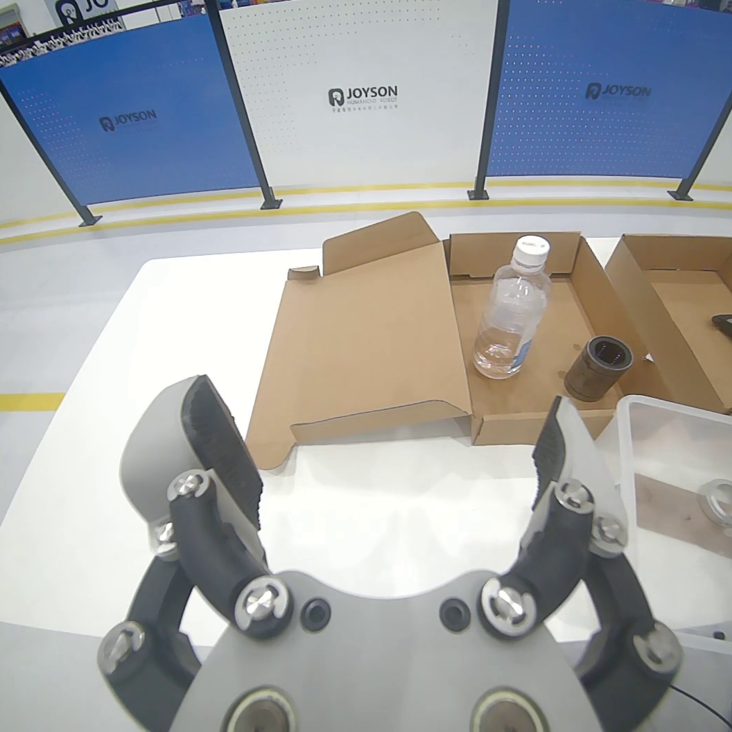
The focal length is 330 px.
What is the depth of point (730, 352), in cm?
44.2
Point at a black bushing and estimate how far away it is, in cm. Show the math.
Pixel: (600, 368)
Edges: (580, 353), (614, 384)
Span in the image = sqrt((614 - 580)^2 + (384 - 353)^2) = 46 px
Physical span: about 5.1 cm
Depth = focal length * physical span / span in the image = 330 * 5.1 / 46 = 36.6 cm
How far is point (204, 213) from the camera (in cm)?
228.6
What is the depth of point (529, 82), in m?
1.78
